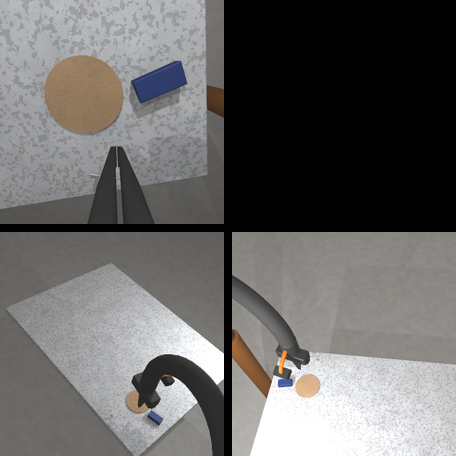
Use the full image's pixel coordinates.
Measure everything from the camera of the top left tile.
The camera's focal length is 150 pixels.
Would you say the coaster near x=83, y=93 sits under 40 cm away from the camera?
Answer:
yes
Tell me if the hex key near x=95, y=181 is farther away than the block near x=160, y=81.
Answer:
yes
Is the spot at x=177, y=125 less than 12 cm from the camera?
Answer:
no
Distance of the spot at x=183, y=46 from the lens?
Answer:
16.7 cm
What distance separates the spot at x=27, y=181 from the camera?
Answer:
22.8 cm
